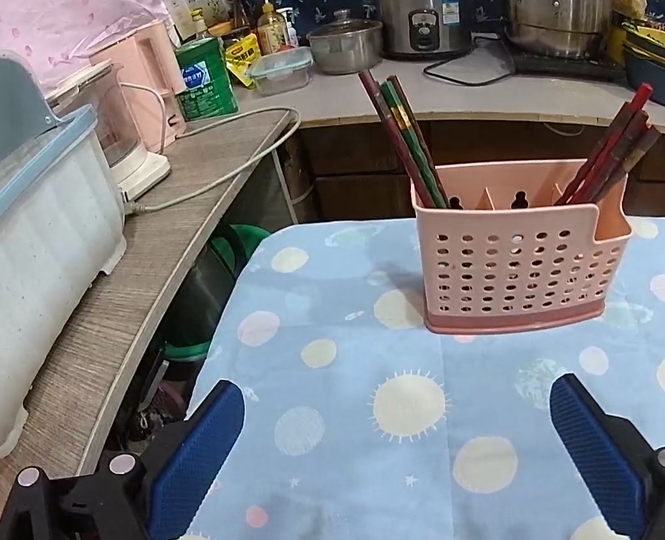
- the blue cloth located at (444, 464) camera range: 266 millimeters.
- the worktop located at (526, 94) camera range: 630 millimeters.
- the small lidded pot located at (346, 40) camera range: 797 millimeters.
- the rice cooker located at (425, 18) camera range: 749 millimeters.
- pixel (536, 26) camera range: 640 millimeters.
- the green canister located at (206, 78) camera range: 705 millimeters.
